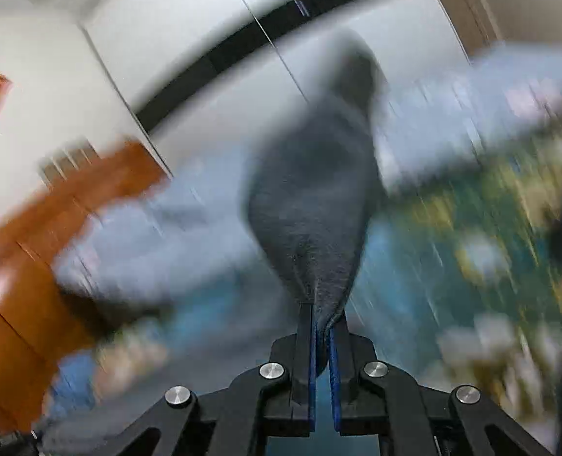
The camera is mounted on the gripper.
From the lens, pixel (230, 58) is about 1.620 meters away.
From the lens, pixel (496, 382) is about 0.200 meters away.
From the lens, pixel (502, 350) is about 0.223 meters away.
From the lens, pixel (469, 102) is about 0.574 meters away.
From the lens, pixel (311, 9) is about 1.403 meters away.
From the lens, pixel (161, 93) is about 1.784 meters away.
